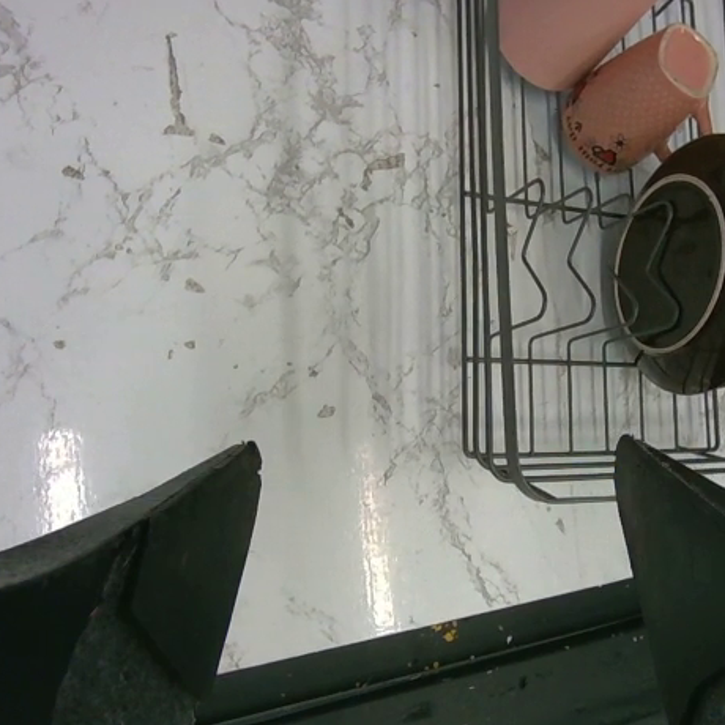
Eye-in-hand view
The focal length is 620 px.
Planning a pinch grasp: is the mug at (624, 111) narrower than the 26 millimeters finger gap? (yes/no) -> no
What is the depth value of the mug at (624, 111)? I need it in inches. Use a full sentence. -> The camera is separated from the mug at (624, 111) by 15.3 inches.
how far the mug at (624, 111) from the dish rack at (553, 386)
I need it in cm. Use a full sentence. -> Measured in 3D, the distance from the mug at (624, 111) to the dish rack at (553, 386) is 18.4 centimeters.
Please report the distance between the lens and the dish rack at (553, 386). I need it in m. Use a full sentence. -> The z-distance from the camera to the dish rack at (553, 386) is 0.432 meters.
